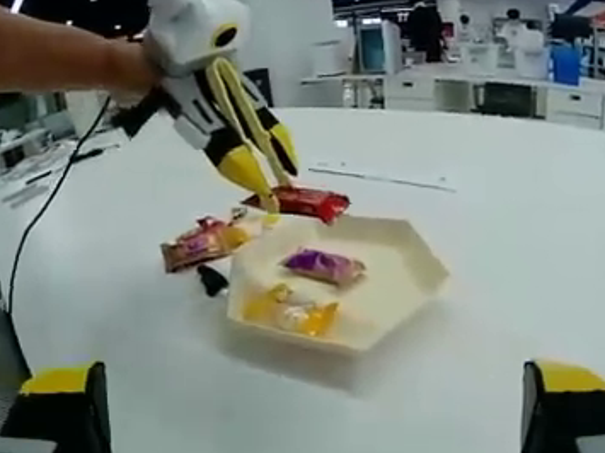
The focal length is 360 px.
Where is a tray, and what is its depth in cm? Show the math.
Location: (399, 290)
Endpoints: (231, 274), (437, 292)
Apparent size = √((437 - 231)² + (292 - 274)²) = 207 px
Physical size ≈ 20.2 cm
Distance = focal length × physical size / apparent size = 360 × 20.2 / 207 = 35.1 cm
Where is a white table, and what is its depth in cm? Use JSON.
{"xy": [493, 358], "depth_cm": 24.2}
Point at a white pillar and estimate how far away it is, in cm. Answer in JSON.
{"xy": [271, 9], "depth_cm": 278.7}
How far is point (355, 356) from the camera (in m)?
0.270
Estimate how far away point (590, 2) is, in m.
4.393
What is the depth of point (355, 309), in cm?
31.5
